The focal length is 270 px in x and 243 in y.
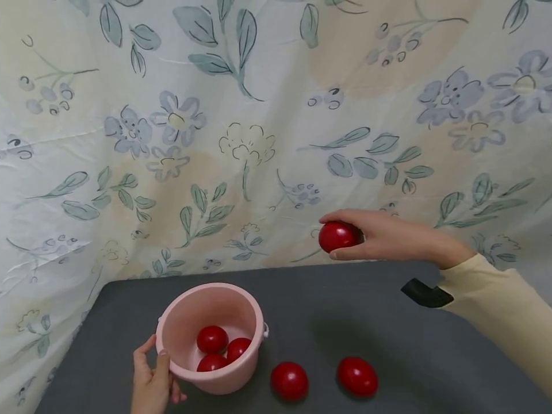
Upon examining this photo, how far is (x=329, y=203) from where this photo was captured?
0.654 meters

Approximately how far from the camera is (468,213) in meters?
0.658

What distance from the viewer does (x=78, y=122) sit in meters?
0.420

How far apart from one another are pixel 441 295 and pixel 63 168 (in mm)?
622

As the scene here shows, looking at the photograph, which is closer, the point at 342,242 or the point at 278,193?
the point at 342,242

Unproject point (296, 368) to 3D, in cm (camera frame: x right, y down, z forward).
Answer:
(3.7, 33.7, 51.6)

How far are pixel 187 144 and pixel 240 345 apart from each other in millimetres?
458

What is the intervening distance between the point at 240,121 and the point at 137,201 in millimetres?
294

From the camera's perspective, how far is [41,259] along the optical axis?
466 millimetres

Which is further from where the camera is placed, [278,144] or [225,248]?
[225,248]

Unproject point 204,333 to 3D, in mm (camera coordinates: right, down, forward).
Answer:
(-157, 305, 572)

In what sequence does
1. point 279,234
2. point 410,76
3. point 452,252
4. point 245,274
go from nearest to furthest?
point 452,252
point 410,76
point 279,234
point 245,274

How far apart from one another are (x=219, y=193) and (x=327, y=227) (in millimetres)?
252

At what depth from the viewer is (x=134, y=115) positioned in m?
0.464

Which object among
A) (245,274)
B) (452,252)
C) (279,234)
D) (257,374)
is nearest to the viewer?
(452,252)

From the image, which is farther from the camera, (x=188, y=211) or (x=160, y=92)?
(x=188, y=211)

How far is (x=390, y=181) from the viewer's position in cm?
63.3

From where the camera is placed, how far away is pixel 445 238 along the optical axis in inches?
14.04

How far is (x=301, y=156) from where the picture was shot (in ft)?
1.876

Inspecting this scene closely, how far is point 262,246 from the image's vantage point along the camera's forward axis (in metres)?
0.725

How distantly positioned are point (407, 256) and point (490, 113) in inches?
15.68

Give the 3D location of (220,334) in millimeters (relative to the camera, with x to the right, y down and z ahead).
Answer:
(-121, 311, 581)

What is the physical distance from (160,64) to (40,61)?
17.6cm
